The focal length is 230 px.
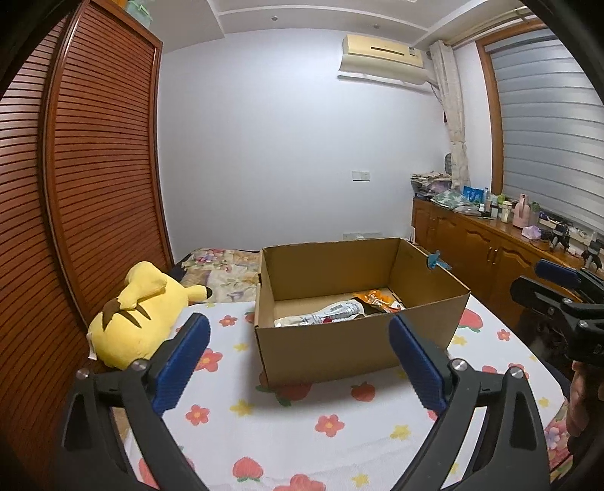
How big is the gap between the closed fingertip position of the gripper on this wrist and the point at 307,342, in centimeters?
13.8

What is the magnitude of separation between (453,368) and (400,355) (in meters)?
0.034

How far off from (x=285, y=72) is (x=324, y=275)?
2010 millimetres

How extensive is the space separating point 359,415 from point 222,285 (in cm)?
95.2

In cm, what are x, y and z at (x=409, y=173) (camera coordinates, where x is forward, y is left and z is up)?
(206.0, -109.2, 77.1)

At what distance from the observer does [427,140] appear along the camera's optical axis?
1928 mm

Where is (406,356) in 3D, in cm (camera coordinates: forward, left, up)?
(8.8, -4.7, -4.7)

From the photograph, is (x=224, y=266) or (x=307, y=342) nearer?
(x=307, y=342)

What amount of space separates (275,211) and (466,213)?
164.4 centimetres

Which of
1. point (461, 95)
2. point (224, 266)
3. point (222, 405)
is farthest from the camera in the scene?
point (461, 95)

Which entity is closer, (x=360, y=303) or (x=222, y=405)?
(x=222, y=405)

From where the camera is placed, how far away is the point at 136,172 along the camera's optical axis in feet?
2.746

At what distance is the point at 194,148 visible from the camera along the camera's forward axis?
180.8 cm

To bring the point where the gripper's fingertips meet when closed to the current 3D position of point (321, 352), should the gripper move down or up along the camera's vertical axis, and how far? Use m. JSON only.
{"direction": "down", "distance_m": 0.088}

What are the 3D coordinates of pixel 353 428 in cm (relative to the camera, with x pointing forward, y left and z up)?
(21.7, -6.4, -21.8)

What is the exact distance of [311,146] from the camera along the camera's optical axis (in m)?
1.911

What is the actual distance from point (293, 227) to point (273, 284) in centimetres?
173.5

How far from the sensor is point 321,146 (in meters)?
1.918

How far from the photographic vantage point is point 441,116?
5.987 ft

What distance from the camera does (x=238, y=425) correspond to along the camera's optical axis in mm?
224

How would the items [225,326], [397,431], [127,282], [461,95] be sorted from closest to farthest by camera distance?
[397,431]
[225,326]
[127,282]
[461,95]

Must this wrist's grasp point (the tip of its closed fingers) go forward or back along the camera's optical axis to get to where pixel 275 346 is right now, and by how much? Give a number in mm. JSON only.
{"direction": "forward", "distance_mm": 117}

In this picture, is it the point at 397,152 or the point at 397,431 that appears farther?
the point at 397,152

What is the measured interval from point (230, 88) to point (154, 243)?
1.542 metres

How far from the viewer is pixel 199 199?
6.538 ft

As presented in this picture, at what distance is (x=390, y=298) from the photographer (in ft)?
1.462

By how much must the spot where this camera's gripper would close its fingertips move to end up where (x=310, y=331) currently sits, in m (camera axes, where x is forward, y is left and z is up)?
(0.111, -0.011, -0.052)
